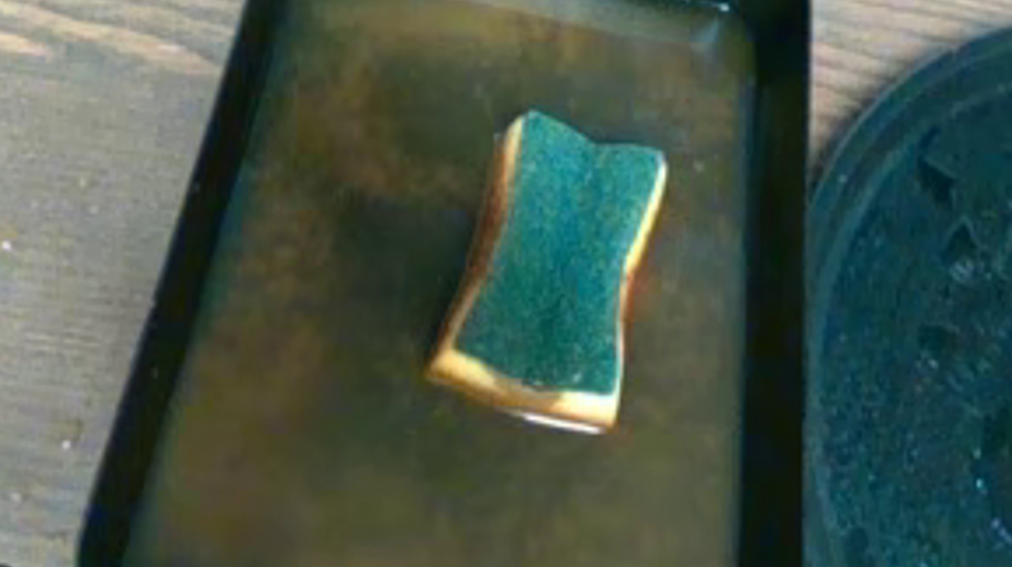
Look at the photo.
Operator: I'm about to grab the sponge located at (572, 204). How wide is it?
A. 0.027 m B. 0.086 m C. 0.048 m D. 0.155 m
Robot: C
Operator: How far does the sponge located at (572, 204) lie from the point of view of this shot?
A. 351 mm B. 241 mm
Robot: A
